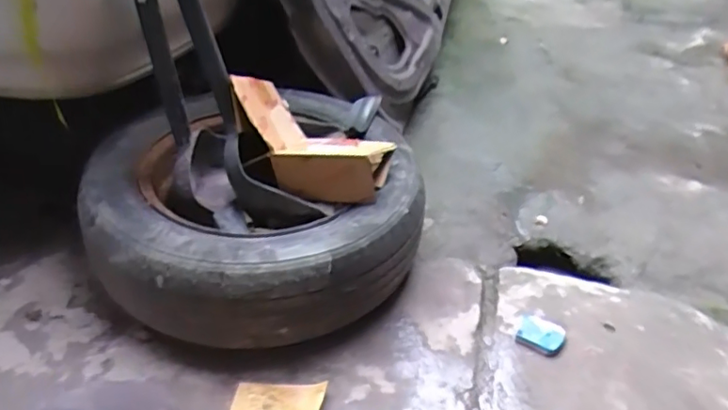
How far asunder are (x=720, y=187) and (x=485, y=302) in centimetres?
72.5

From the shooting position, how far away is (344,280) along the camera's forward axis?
881 mm

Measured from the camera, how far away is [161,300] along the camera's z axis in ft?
2.897

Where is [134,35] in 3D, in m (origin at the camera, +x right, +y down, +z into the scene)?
(-0.372, -0.274, 0.965)

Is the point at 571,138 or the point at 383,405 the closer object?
the point at 383,405

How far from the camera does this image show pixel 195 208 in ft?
3.333

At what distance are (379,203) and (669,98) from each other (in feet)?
3.842

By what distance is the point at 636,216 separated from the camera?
4.311 feet

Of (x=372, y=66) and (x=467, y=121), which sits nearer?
(x=372, y=66)

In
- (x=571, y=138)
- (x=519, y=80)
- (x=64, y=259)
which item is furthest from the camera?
(x=519, y=80)

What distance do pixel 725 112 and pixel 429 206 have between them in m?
0.915

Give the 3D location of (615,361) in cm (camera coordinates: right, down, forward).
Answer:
(39.8, 24.7, 94.3)

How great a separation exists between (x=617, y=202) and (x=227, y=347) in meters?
0.917

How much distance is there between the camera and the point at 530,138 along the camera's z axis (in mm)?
1532

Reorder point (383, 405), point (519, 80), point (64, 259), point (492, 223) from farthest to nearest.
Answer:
point (519, 80) > point (492, 223) > point (64, 259) > point (383, 405)

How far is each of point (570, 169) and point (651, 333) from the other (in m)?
0.515

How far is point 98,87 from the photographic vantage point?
3.507 feet

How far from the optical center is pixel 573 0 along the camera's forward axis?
2147 mm

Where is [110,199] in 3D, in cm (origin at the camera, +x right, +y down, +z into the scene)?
(-40.9, -0.8, 96.4)

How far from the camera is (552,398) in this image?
0.898 metres

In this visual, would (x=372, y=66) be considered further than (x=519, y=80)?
No

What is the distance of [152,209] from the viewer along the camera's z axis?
932mm

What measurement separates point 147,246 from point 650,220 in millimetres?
1042
